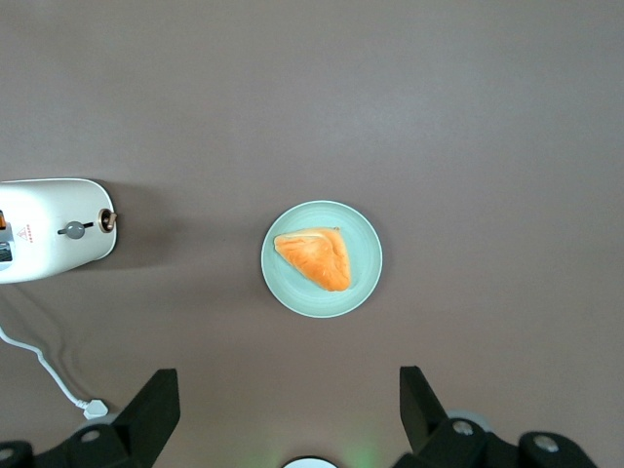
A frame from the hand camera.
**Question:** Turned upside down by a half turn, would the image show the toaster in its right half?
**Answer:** yes

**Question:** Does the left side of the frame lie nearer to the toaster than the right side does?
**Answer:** yes

